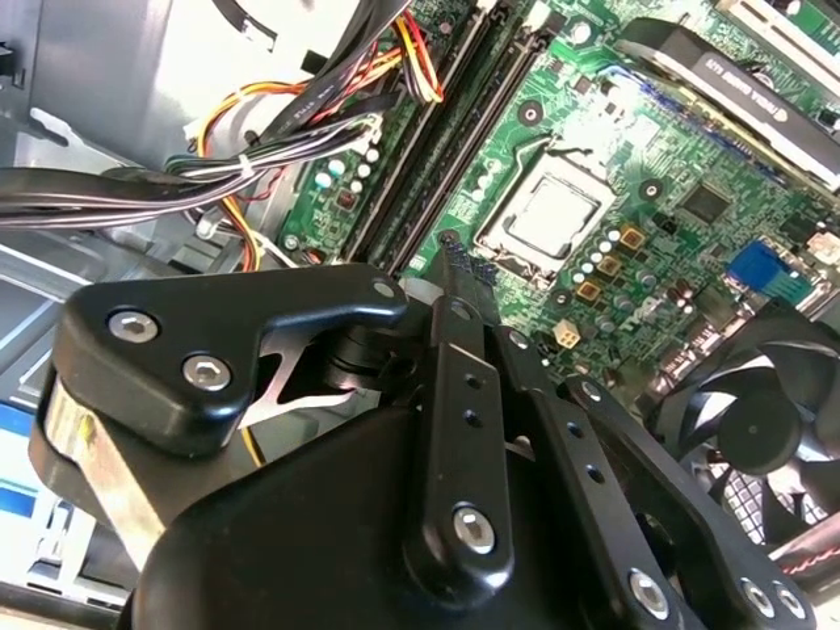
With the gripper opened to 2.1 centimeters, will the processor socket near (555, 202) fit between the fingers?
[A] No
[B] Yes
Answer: [A]
